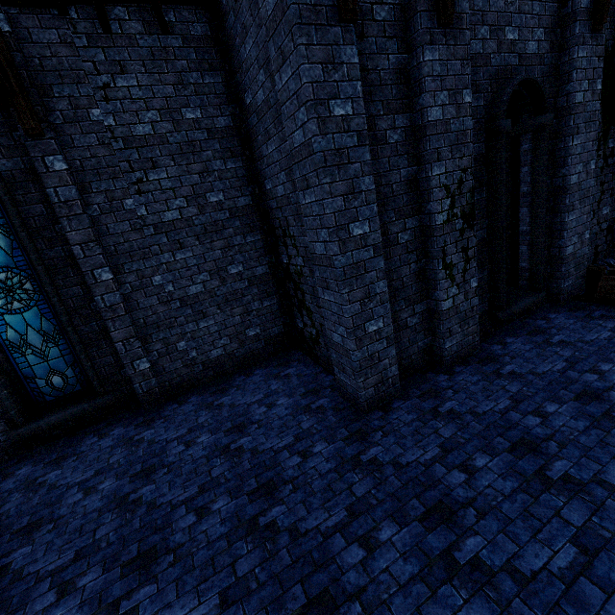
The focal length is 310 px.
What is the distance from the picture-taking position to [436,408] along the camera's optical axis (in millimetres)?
4812

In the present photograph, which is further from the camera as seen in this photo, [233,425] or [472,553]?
[233,425]

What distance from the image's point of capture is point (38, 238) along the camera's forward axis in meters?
5.47

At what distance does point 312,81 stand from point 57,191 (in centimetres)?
469

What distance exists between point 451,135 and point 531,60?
2.75 m

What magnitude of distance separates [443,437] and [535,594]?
180 cm

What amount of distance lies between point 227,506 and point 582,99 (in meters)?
9.41

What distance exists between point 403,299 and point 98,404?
633 centimetres

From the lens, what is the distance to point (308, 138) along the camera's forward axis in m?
3.88

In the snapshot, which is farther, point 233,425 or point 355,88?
point 233,425

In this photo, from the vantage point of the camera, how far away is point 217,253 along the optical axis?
6680 millimetres

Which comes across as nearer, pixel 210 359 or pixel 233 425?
pixel 233 425

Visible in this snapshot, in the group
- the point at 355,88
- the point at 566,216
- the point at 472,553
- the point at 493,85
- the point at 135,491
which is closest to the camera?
the point at 472,553

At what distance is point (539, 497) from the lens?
3262 mm

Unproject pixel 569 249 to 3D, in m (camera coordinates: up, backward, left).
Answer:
(1.29, -6.83, -5.82)

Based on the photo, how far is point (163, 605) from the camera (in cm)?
303

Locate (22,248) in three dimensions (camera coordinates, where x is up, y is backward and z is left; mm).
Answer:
(1072, -5578, 5168)

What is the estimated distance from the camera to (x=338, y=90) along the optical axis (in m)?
3.77

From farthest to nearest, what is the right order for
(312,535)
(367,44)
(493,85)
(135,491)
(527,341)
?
(527,341), (493,85), (135,491), (367,44), (312,535)

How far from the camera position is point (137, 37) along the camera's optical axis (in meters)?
5.38

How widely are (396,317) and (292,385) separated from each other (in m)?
2.52

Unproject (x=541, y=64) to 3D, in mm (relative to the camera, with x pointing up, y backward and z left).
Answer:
(4491, -5691, -4331)

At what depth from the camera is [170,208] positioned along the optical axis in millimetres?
6113
